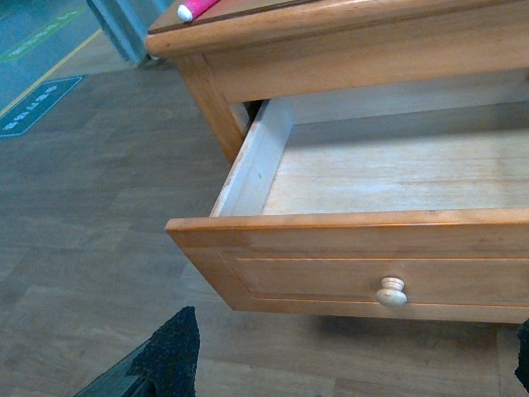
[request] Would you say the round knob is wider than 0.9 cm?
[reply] Yes.
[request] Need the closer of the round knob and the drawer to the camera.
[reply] round knob
